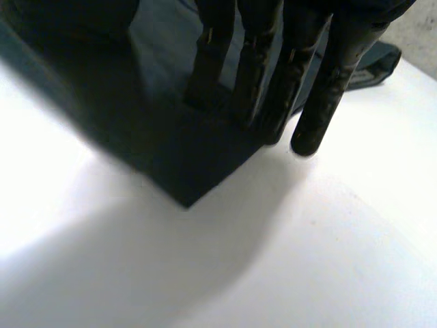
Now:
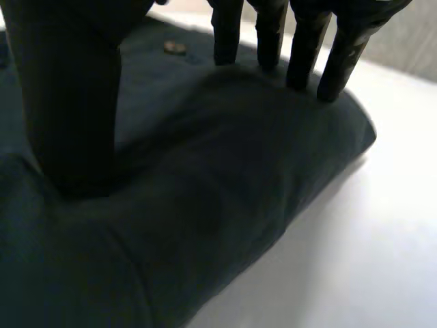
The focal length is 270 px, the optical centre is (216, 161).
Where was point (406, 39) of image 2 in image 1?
out of view
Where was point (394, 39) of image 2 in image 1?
out of view
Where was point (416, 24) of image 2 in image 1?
out of view
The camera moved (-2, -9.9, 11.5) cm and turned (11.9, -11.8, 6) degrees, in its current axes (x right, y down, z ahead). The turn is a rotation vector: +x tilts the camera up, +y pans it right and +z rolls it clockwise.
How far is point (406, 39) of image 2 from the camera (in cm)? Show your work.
Match in image 1: out of view, so can't triangulate
Depth by eye ≈ 51.5 cm
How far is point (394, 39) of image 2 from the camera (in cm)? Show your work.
Match in image 1: out of view, so can't triangulate
Depth by eye ≈ 52.9 cm
